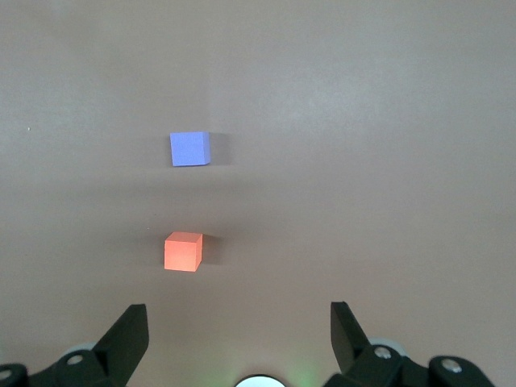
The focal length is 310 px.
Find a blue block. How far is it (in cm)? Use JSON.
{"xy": [190, 145], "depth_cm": 56.5}
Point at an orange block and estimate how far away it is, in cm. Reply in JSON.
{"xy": [183, 246], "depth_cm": 60.4}
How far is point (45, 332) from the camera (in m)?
0.72
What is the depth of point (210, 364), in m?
0.72
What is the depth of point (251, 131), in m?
0.61
